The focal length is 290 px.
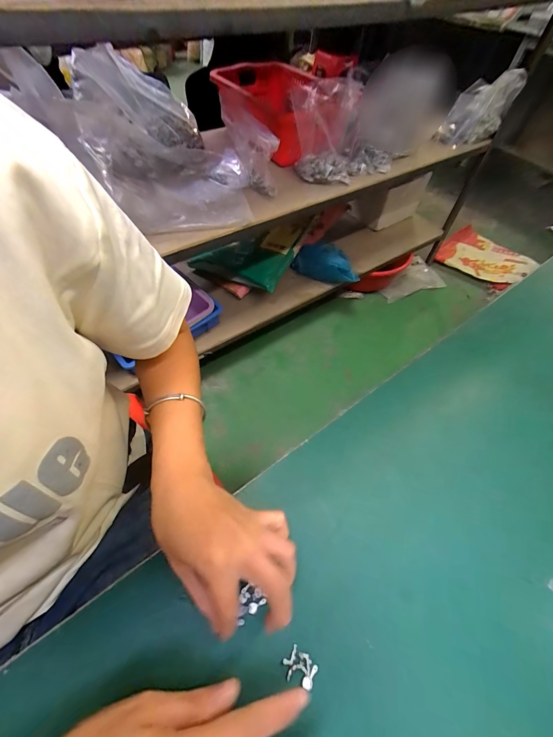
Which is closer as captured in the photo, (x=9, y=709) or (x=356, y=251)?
(x=9, y=709)

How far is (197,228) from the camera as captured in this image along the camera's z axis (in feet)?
2.364

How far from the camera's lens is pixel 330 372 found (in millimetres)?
1207

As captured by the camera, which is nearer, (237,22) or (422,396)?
(422,396)

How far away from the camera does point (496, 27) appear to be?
1165mm

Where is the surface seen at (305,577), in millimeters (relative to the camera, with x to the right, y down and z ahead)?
(25, 180, 252)

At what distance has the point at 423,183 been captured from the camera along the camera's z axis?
3.996 ft

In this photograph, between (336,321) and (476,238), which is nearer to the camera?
(336,321)

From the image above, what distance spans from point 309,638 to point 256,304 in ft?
3.388

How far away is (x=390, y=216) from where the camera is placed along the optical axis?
138.8 centimetres

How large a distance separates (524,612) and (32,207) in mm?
452

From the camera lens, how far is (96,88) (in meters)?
0.753

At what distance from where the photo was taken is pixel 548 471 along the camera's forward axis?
31.8cm

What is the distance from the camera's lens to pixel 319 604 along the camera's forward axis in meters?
0.241

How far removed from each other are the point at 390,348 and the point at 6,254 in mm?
1317

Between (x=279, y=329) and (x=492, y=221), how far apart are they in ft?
4.568

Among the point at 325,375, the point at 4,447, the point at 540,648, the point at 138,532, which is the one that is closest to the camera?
the point at 4,447

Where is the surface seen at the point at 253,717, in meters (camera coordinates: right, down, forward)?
(-0.014, 0.202, 0.169)

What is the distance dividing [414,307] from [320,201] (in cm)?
82.8

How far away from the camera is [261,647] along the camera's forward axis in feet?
0.737

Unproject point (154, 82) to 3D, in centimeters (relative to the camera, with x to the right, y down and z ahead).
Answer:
(-33.4, -78.5, 80.1)

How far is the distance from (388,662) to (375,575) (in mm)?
54

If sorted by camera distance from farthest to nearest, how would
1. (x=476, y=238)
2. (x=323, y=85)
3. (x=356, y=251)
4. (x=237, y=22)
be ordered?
(x=476, y=238)
(x=356, y=251)
(x=323, y=85)
(x=237, y=22)
